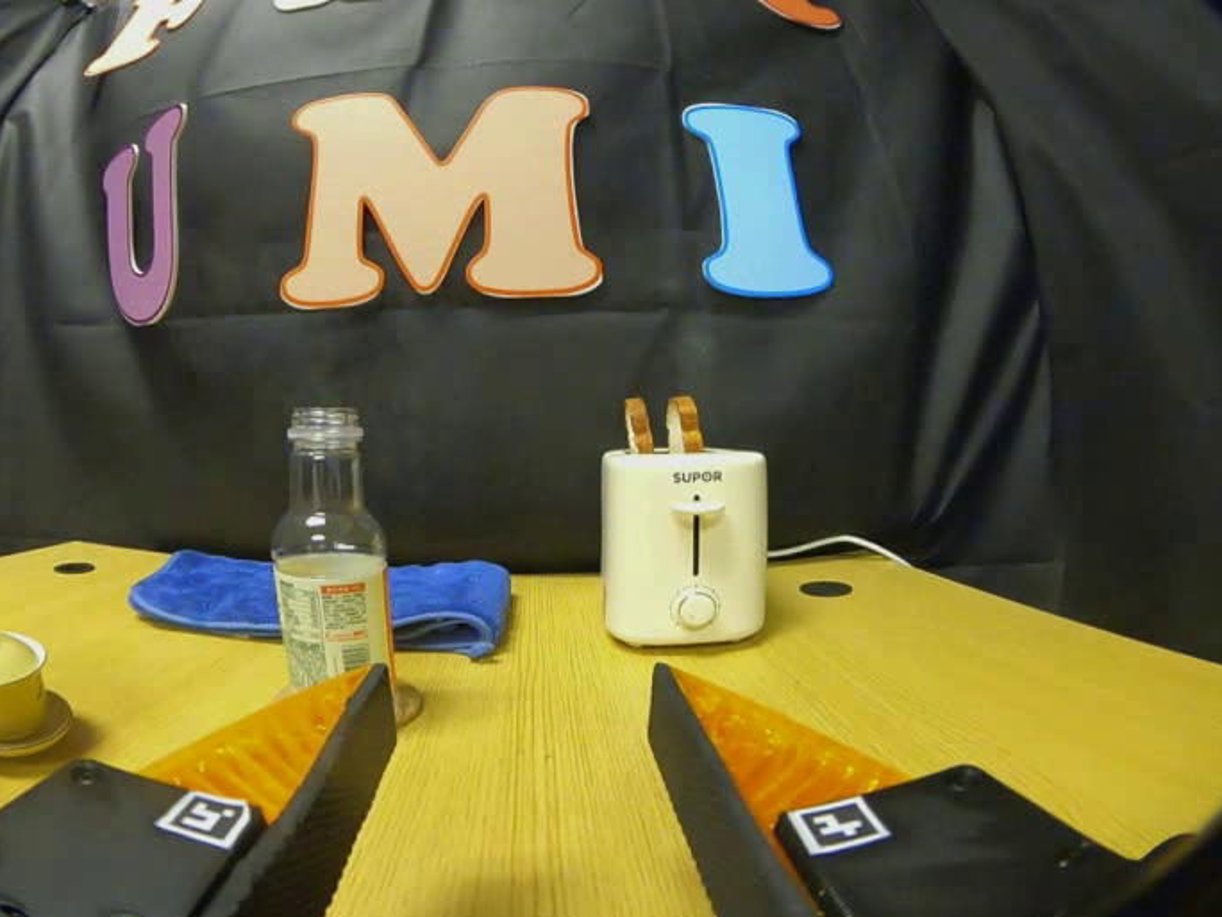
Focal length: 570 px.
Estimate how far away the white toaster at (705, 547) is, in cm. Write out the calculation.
Physical size ≈ 12.2 cm
Edge pixels: (602, 547), (765, 547)
Size in the image = 765 − 602 = 163 px
Depth = focal length × physical size ÷ size in the image = 570 × 12.2 ÷ 163 = 42.7 cm
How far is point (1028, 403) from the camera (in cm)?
53.2
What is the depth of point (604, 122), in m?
0.614
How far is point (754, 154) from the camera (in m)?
0.602
